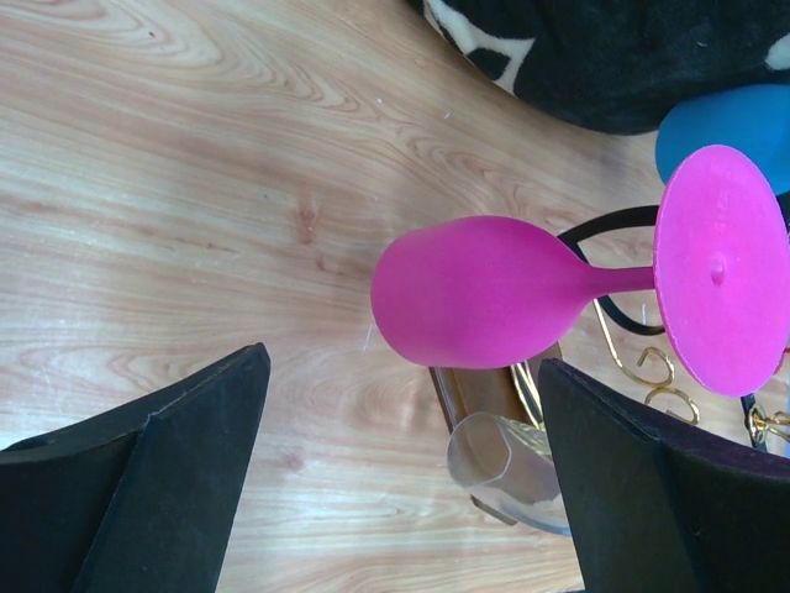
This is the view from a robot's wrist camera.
To line up with the black pillow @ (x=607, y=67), the gripper must shift right.
Along the tool axis, the black pillow sits beyond the tool tip by 24.2 centimeters.
